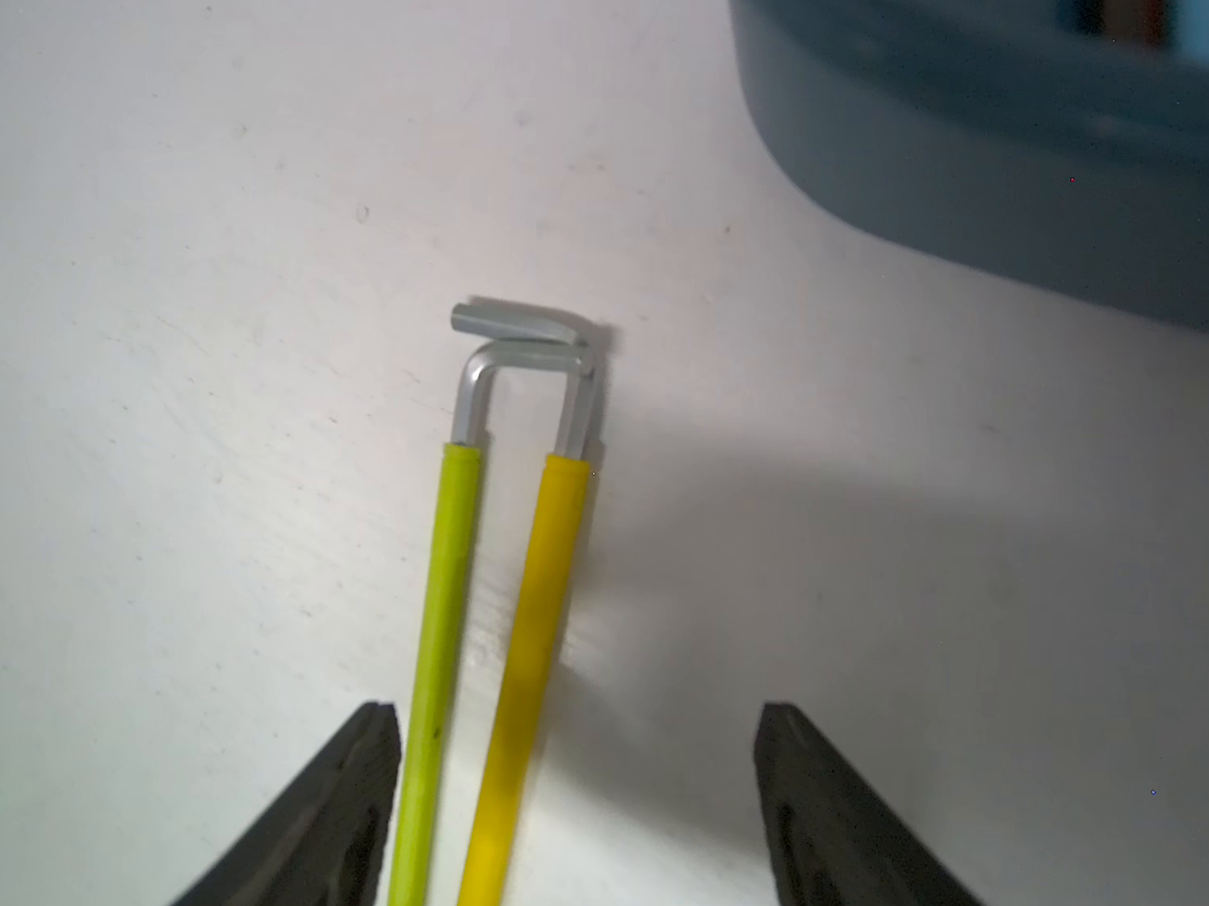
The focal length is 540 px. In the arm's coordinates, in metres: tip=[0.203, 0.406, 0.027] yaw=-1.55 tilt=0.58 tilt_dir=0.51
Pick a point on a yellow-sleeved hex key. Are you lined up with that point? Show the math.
Yellow-sleeved hex key: pixel (548, 348)
Going straight down, the gripper lands at: (595, 685)
Offset right in the picture ≈ -0.011 m
Offset up in the picture ≈ 0.067 m
Picture right, in the arm's axes = (cos(yaw), sin(yaw)) = (cos(-1.55), sin(-1.55)) = (0.021, -1.000)
Picture up, in the arm's axes = (-sin(yaw), cos(yaw)) = (1.000, 0.021)
Move = offset right × picture right + offset up × picture up = -0.011 × (0.021, -1.000) + 0.067 × (1.000, 0.021) = (0.067, 0.012) m
Target = tip + move = (0.203, 0.406) + (0.067, 0.012) = (0.270, 0.418) m
Length of the move = √(0.067² + 0.012²) = 0.068 m
Lined up (within 0.02 m)? 0.068 ≥ 0.02, so no
